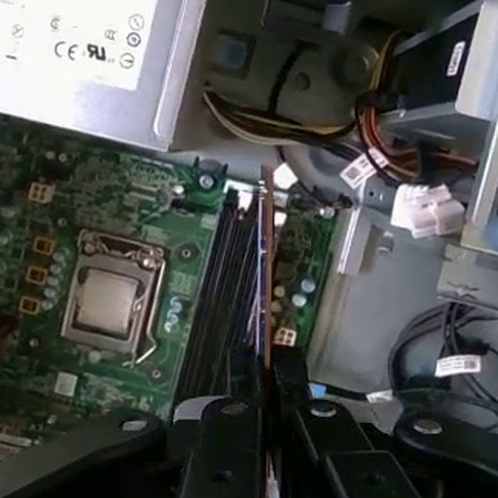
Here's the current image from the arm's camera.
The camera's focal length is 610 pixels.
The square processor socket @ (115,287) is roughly 5.1 cm across.
